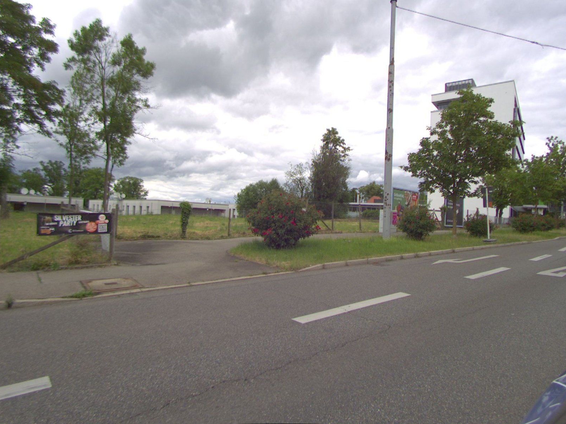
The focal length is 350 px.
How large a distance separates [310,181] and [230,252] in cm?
4485

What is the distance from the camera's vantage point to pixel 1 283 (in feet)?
20.8

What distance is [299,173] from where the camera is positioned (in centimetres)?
5379

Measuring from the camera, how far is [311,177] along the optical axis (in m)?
55.3

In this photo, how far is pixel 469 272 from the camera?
950 cm

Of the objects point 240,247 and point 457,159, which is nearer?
point 240,247

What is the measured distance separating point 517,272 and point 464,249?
571cm

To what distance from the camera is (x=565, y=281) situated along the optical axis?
28.1 ft

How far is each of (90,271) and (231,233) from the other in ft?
31.2

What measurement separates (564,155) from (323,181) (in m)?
28.7

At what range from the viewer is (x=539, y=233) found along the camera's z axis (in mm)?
26896

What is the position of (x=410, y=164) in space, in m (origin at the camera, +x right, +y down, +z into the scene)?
(7.54, -2.68, 20.70)

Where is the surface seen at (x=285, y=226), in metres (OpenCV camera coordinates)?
(0.08, 0.45, 11.53)

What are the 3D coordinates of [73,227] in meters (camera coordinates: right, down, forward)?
(-4.81, 0.33, 8.06)

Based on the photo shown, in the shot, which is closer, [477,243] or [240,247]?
[240,247]

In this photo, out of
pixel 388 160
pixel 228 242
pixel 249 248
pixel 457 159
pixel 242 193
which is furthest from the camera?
pixel 242 193

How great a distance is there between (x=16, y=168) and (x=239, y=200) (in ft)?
100

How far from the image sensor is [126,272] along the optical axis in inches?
314

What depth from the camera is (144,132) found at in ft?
93.3

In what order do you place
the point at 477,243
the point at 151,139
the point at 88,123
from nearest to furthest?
the point at 477,243 → the point at 151,139 → the point at 88,123

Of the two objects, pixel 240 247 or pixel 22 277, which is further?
pixel 240 247

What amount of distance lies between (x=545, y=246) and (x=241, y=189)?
1485 inches

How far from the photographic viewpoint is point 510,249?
16.1 meters
